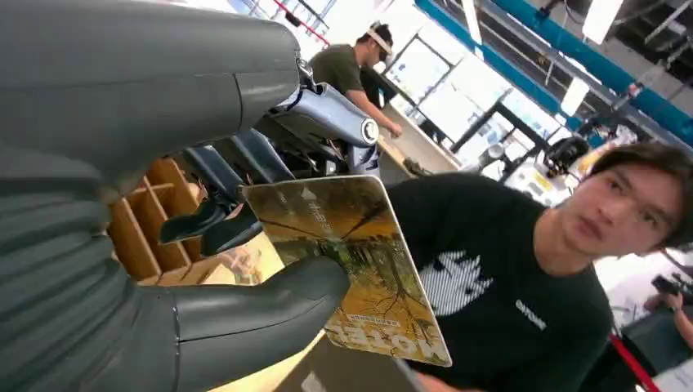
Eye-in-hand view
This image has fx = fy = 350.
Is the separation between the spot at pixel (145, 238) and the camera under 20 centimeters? No
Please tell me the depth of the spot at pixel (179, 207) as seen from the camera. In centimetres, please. 35.9 centimeters
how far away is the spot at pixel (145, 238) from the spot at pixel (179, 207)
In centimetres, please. 5.6 centimeters
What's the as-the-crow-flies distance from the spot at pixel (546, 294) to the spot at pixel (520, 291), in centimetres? 4.2 centimeters
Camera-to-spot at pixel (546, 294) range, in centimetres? 60.6 centimeters
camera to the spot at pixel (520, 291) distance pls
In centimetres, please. 61.7 centimeters
